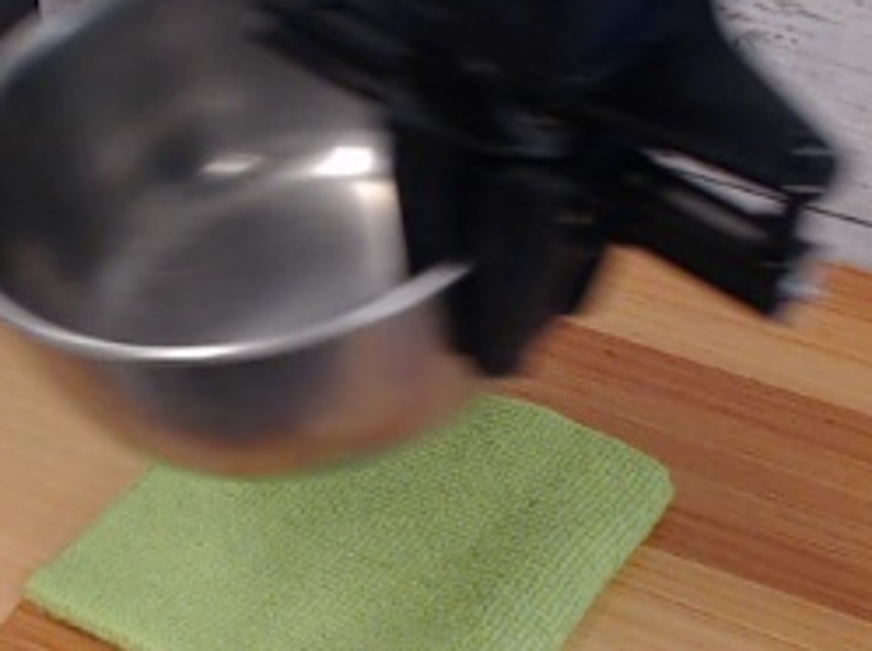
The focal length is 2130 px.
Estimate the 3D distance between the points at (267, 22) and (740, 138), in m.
0.090
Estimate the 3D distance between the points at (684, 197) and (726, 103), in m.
0.018
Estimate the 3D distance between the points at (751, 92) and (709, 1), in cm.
2.1
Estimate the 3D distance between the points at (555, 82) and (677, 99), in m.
0.018
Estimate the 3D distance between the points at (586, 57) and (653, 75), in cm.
1.1
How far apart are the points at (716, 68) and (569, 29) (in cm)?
2.6
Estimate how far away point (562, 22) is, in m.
0.305
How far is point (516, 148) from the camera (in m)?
0.336
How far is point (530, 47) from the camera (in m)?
0.312
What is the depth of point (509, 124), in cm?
33.4
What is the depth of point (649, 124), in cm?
30.9
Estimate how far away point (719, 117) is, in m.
0.310
